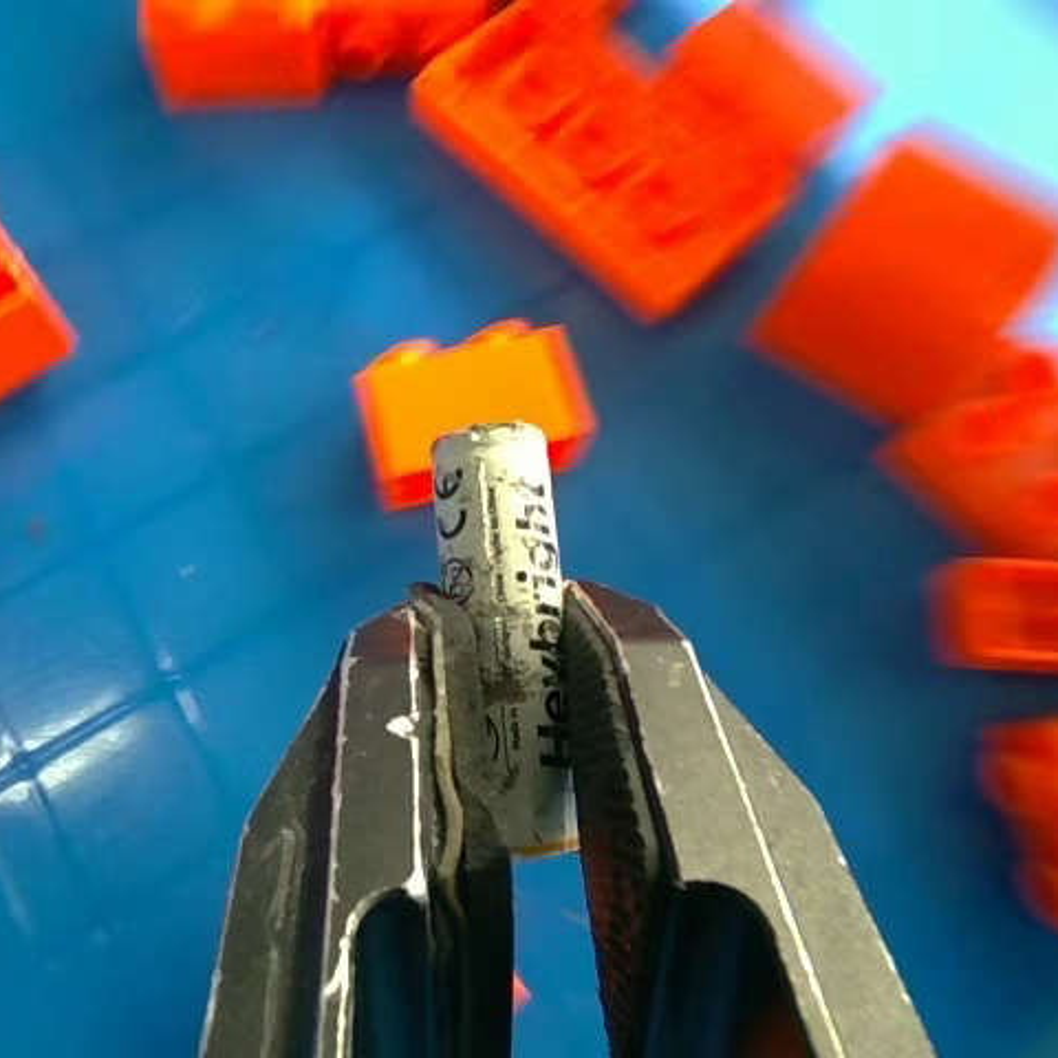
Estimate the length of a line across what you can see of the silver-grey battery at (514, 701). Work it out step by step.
Real span ≈ 4.7 cm
Opposite edges: (485, 424), (531, 853)
Apparent span = sqrt((531 - 485)^2 + (853 - 424)^2) = 431 px
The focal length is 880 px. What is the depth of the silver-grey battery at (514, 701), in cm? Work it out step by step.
Distance from the camera = focal length * real span / apparent span = 880 * 4.7 / 431 = 9.6 cm
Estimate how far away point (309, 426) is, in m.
0.145
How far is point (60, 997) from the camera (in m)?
0.119
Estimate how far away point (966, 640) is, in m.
0.133
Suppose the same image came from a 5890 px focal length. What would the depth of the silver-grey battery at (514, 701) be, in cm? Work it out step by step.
Distance from the camera = focal length * real span / apparent span = 5890 * 4.7 / 431 = 64.2 cm
